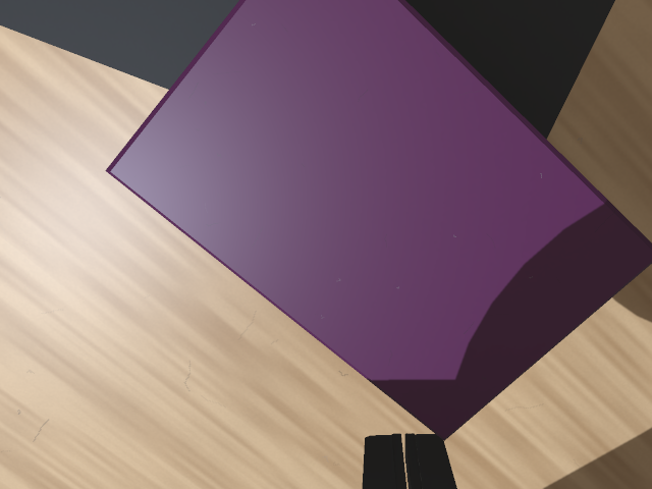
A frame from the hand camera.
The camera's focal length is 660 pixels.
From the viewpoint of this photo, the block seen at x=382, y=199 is 9.3 cm away.
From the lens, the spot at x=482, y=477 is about 19.5 cm away.
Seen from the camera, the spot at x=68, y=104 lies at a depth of 16.3 cm.
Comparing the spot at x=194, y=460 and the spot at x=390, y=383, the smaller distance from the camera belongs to the spot at x=390, y=383.
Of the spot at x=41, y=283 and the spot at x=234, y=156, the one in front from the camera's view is the spot at x=234, y=156.
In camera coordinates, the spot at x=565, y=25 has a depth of 14.9 cm.
